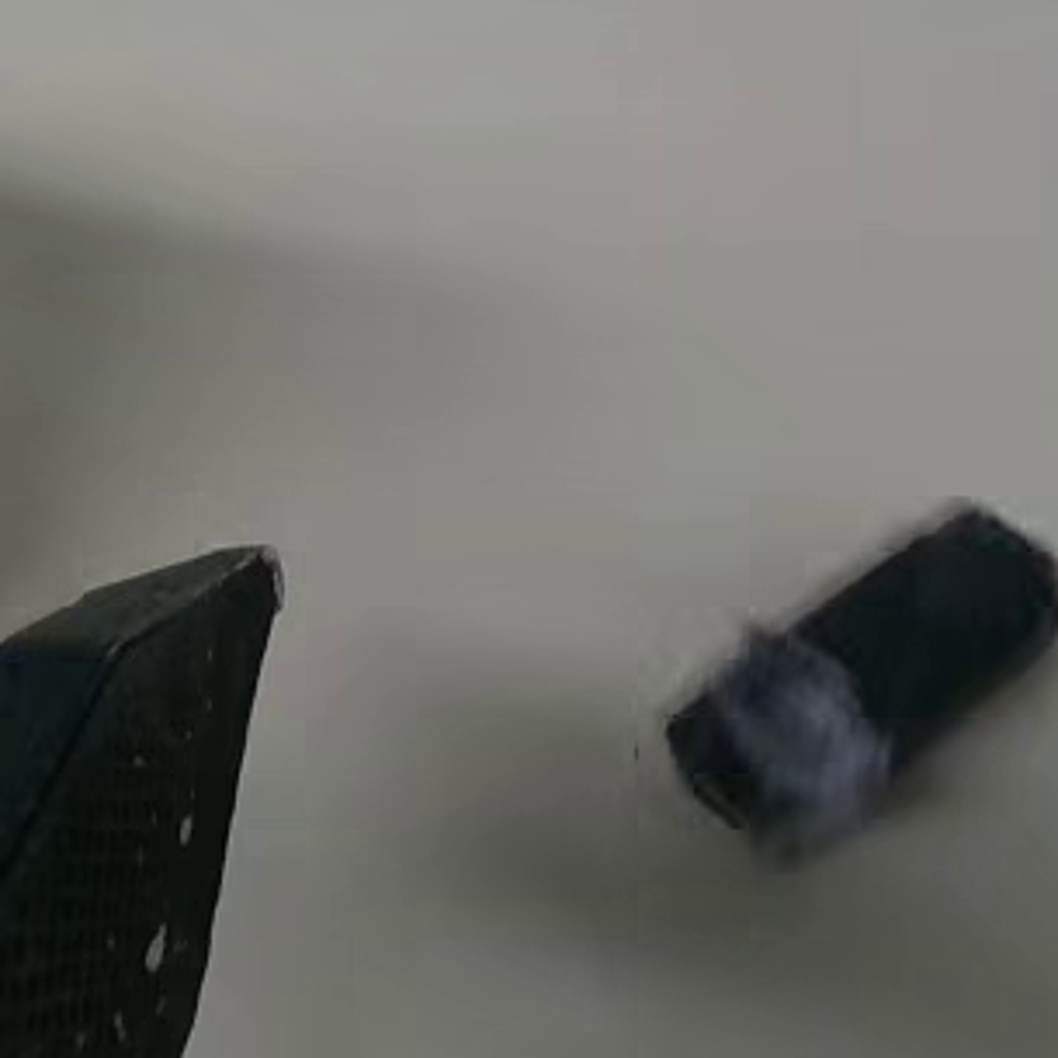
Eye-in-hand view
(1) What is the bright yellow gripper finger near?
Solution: The gripper finger is black, not yellow, and it is near a dark, blurry object on a plain grey surface.
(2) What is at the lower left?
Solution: It is a black gripper finger with a textured face and some pale specks.
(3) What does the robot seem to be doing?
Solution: The gripper seems to be approaching a small object, perhaps to pick it up, though the photo doesn't make this certain.
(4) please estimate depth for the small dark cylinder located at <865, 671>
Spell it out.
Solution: twelve centimetres
